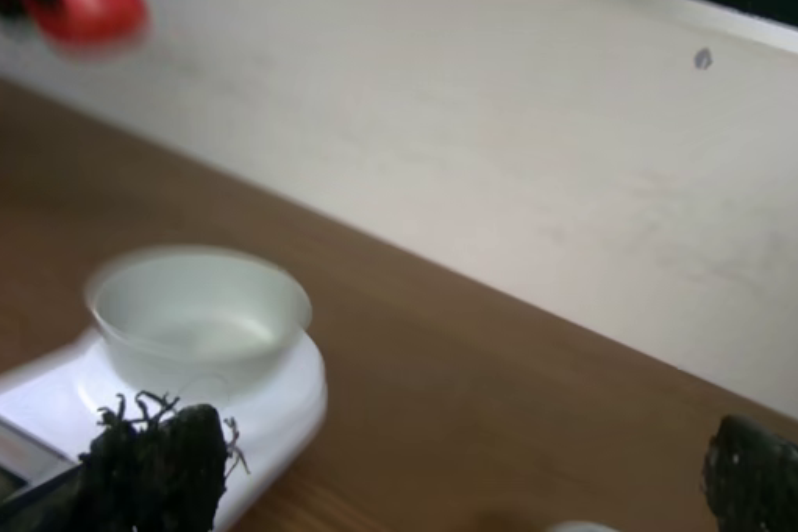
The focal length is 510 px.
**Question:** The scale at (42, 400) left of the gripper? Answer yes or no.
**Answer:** yes

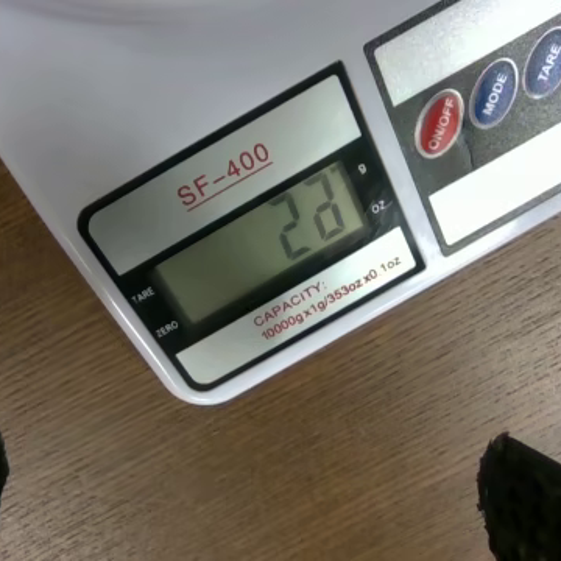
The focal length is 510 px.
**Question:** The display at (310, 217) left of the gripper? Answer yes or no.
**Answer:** no

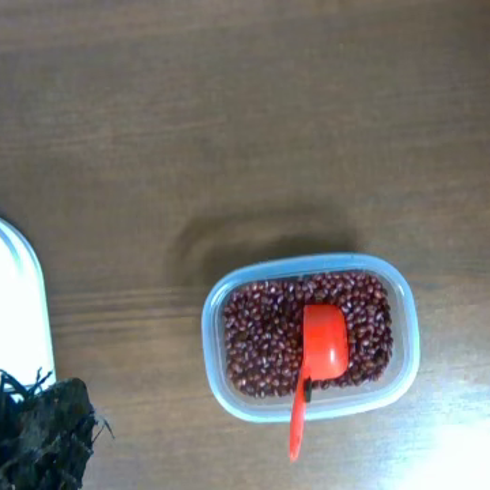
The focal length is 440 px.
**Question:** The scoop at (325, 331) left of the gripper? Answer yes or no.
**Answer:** no

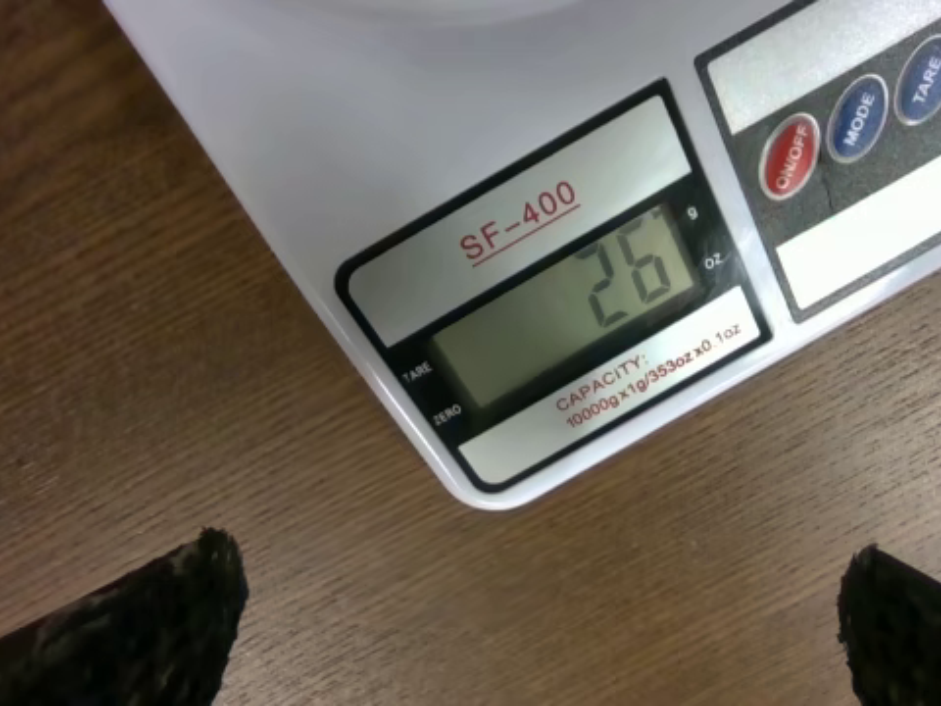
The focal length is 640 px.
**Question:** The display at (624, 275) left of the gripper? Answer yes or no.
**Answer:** no

